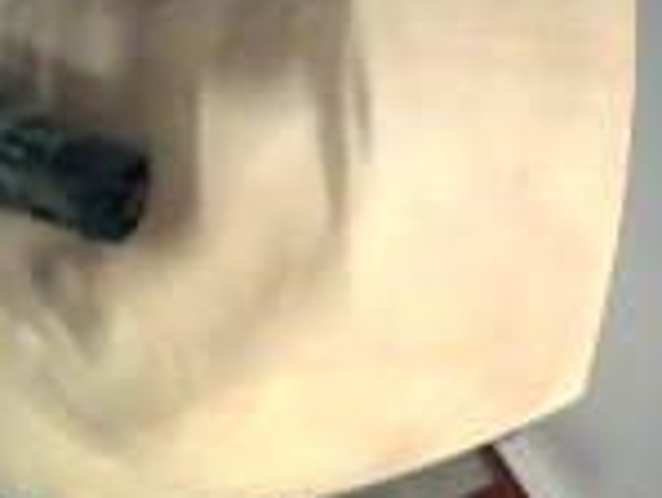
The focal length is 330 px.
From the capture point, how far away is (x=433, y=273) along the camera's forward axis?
0.123 m

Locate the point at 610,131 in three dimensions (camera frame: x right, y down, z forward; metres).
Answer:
(0.117, -0.054, 0.105)

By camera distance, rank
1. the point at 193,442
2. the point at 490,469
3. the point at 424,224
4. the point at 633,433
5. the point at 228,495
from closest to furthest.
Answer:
the point at 424,224
the point at 193,442
the point at 228,495
the point at 633,433
the point at 490,469

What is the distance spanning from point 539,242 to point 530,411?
12.4 cm

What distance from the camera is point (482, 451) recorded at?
4.063ft

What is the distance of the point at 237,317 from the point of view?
0.405 ft

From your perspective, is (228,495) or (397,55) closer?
(397,55)

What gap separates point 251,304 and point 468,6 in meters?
0.124

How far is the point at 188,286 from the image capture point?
0.385ft

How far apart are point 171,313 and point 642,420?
929 millimetres

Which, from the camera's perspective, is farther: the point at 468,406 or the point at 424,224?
the point at 468,406

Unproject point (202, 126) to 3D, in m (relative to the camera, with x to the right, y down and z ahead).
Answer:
(-0.040, -0.035, 0.098)

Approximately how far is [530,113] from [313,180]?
82mm

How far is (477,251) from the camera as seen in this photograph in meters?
0.121

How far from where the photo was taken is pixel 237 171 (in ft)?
0.342

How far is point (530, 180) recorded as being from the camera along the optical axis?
11.1 centimetres

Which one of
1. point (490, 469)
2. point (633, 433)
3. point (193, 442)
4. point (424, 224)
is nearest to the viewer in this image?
point (424, 224)

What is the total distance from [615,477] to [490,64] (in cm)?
114.3

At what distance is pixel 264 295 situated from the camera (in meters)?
0.121

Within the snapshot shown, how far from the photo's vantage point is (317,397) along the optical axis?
0.142 meters

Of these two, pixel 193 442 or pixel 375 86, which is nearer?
pixel 375 86

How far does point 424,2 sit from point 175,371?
0.157 meters

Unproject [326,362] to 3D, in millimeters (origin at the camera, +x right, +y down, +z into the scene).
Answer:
(-3, 45, 135)
